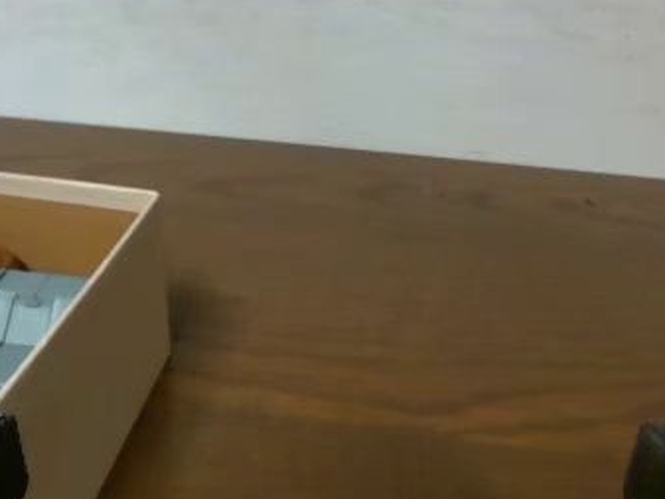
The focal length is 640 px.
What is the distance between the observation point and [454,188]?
556 millimetres

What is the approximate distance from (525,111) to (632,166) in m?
0.114

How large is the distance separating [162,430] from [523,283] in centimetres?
26.0

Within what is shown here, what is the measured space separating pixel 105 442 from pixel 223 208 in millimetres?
252

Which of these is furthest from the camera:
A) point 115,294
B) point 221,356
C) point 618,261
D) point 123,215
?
point 618,261

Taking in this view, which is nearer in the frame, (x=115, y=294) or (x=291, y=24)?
(x=115, y=294)

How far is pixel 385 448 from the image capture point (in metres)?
0.315

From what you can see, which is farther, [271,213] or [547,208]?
[547,208]

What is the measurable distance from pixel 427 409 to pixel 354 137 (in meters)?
0.313

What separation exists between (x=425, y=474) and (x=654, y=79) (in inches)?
16.11

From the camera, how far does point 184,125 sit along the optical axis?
598mm

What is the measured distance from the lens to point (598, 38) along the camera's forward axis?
0.523 meters

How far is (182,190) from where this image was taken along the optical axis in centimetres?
51.8

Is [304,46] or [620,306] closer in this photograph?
[620,306]

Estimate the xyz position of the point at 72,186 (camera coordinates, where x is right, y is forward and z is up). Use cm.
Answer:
(-12.5, 30.4, 3.0)

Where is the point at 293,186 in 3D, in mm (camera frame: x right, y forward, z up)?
(-34, 537, 53)

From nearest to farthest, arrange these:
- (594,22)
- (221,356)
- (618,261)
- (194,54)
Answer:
(221,356) → (618,261) → (594,22) → (194,54)

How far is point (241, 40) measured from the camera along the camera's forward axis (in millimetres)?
549

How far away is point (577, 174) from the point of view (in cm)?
60.2

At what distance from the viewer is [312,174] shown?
557 millimetres

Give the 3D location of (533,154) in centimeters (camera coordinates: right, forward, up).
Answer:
(18.2, 58.4, 8.6)

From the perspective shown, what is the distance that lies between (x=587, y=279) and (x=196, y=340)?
0.273m

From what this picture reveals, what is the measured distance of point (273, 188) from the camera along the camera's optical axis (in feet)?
1.742
